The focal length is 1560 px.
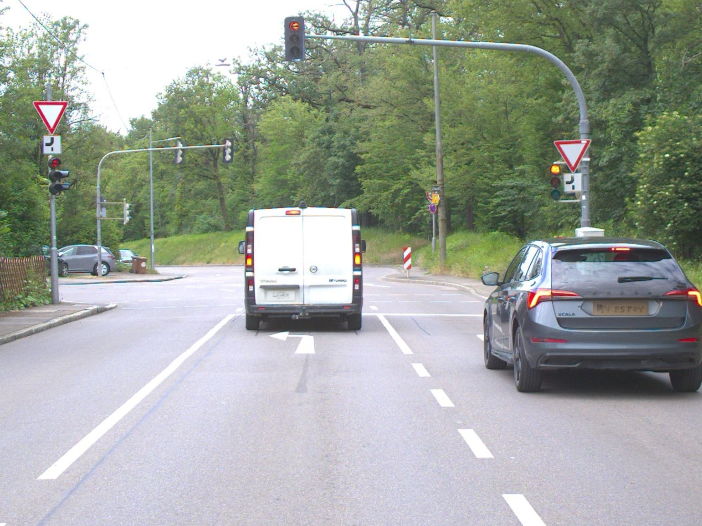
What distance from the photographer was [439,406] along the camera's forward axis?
1425 centimetres

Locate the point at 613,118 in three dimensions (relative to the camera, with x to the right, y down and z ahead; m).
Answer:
(7.20, -3.94, 42.92)

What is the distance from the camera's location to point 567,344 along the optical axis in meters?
13.7

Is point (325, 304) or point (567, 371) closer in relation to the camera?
point (567, 371)

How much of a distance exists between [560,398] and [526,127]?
156 ft

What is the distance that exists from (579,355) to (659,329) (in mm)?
732

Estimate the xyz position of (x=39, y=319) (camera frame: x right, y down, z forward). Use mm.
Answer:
(-5848, 1058, 29207)

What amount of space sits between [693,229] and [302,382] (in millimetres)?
23610

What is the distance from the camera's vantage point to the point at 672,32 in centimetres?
4335

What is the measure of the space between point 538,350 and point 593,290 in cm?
101

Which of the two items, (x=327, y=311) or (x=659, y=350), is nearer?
(x=659, y=350)

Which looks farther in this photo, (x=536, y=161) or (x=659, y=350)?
(x=536, y=161)

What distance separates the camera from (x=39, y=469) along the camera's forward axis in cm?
1045

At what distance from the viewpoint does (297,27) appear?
34970mm

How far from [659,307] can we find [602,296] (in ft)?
1.64

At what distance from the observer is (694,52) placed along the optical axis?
4109 centimetres

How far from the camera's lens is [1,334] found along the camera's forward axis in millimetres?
25432

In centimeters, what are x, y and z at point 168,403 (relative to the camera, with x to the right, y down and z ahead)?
(-168, 129, 1430)

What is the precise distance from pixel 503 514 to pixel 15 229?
2750cm

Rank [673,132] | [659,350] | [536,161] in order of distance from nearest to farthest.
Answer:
[659,350] → [673,132] → [536,161]

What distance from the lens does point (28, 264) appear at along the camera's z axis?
31.4 metres

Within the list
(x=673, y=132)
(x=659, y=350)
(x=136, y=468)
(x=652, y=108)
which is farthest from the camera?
(x=652, y=108)

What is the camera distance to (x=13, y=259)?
107 feet
